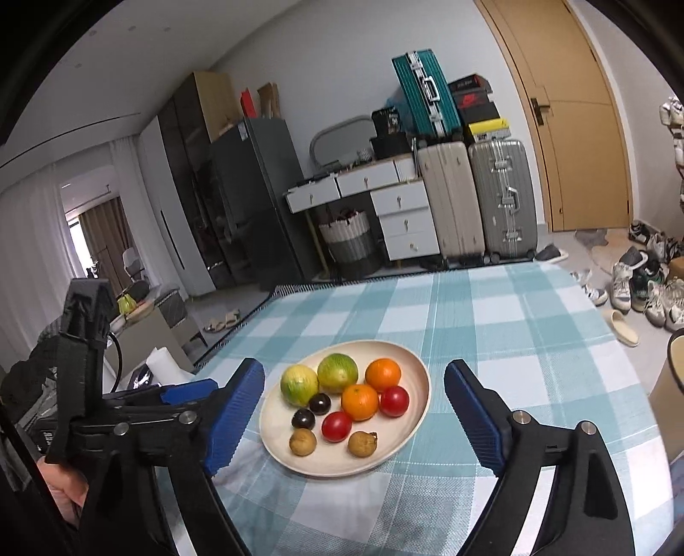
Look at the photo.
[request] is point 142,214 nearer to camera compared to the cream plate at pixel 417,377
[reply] No
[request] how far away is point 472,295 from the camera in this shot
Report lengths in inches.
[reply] 16.1 in
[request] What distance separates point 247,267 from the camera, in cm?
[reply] 233.1 cm
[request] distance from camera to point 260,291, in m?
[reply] 2.284 m
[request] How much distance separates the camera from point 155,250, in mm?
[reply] 2511 mm
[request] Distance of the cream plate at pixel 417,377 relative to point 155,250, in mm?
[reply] 3417 mm
